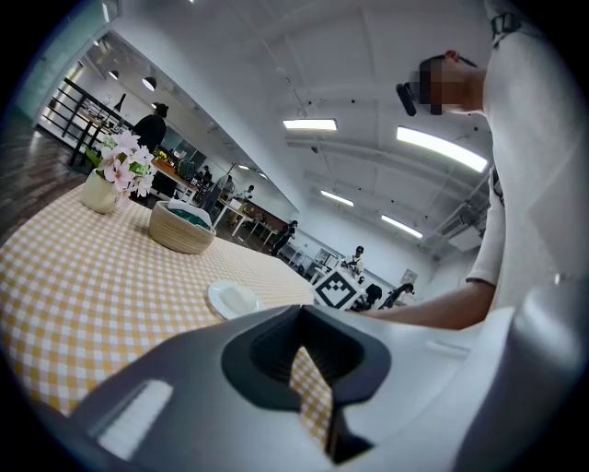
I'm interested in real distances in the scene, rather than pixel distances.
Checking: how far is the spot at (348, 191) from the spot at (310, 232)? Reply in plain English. I'd say 1.95 meters.
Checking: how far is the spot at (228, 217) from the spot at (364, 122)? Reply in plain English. I'd say 4.08 meters.
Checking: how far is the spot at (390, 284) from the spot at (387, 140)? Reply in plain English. I'd say 4.09 meters.
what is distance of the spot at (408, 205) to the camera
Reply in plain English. Its depth is about 3.06 meters.
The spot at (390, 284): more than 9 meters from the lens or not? No.
